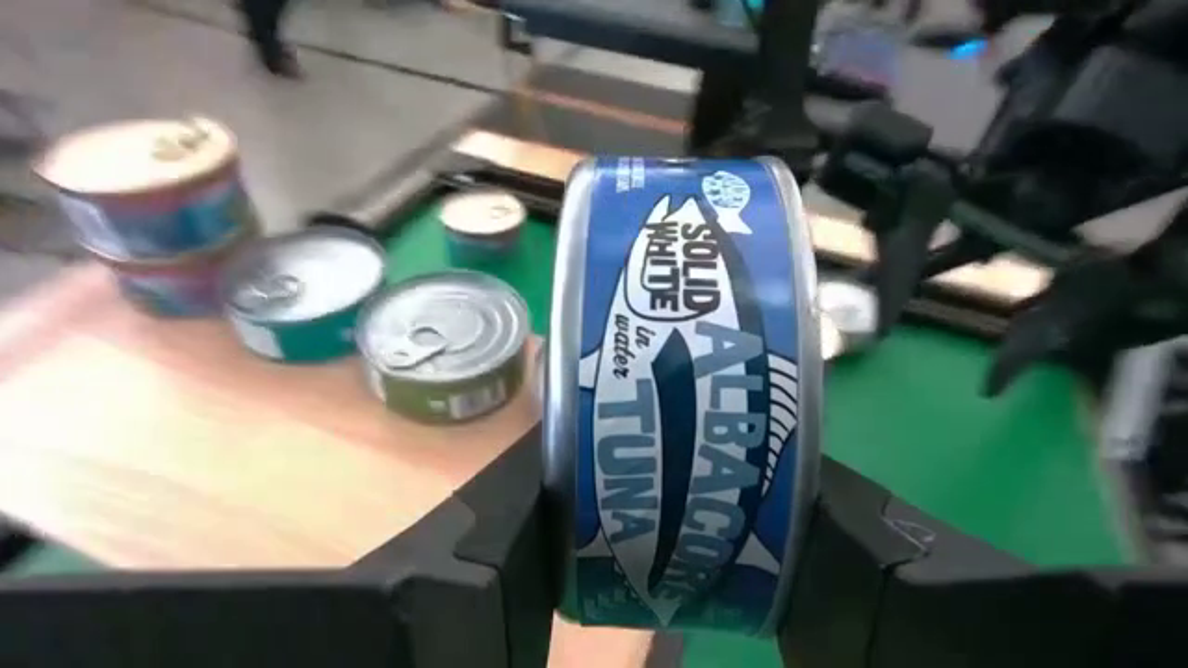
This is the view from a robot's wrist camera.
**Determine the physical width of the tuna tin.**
It measures about 1.3 in.

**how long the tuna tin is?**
It measures roughly 2.6 in.

